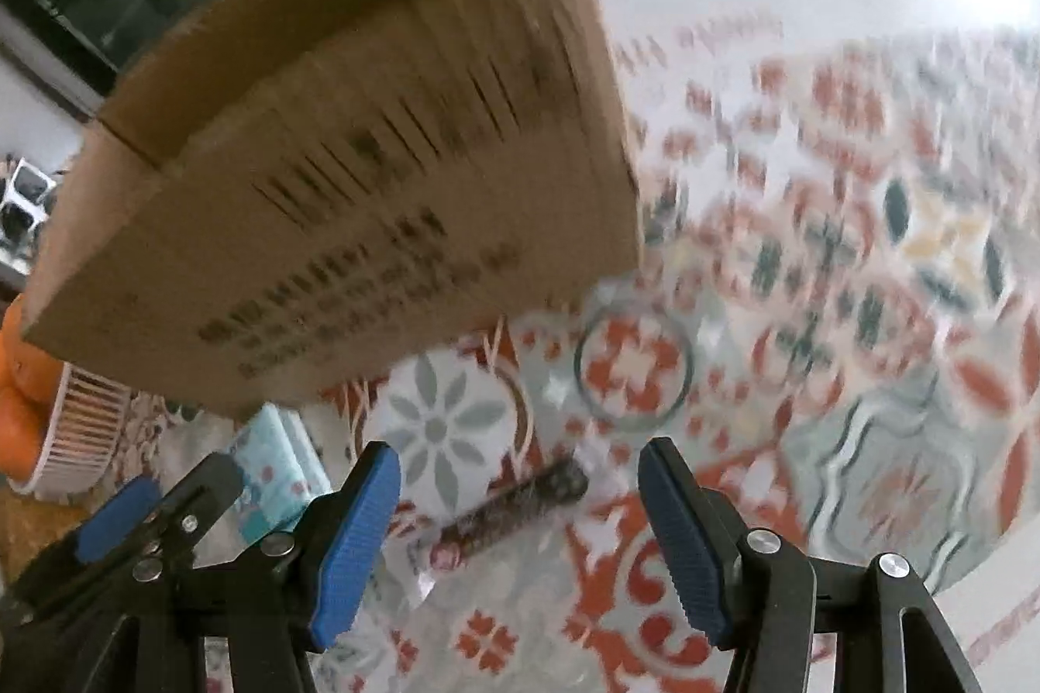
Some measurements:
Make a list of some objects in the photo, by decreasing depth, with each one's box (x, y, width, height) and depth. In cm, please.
light blue tissue pack: [228, 405, 104, 139]; 19.6 cm
clear plastic snack packet: [383, 443, 246, 168]; 17.3 cm

